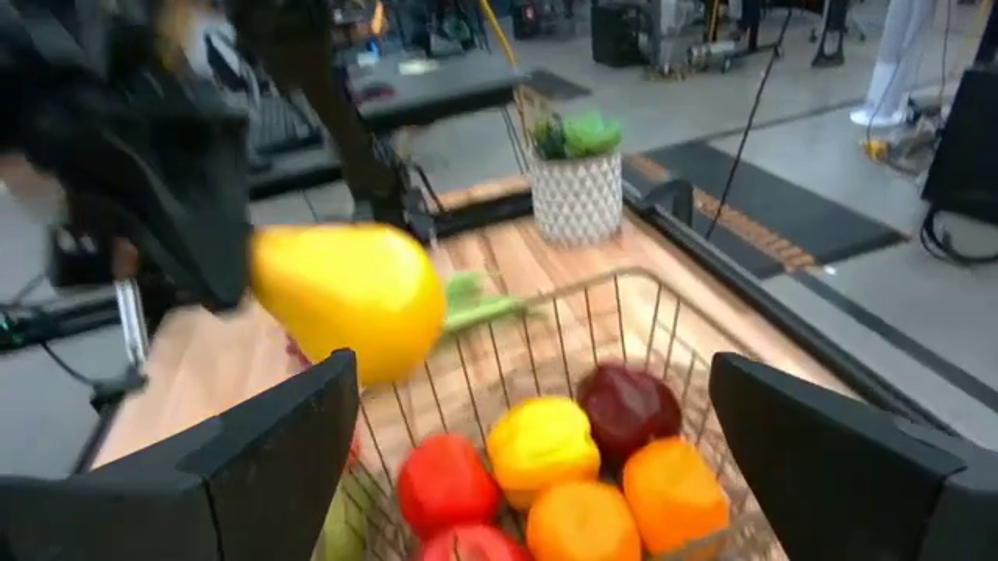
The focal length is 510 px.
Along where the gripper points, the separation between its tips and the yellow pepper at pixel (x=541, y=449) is 0.202 m.
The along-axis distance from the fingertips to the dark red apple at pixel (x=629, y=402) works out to 0.228 m.
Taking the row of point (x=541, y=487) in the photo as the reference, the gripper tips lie above it.
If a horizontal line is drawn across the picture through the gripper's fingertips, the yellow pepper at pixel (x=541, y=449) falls below it.
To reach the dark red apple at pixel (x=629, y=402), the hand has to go right.
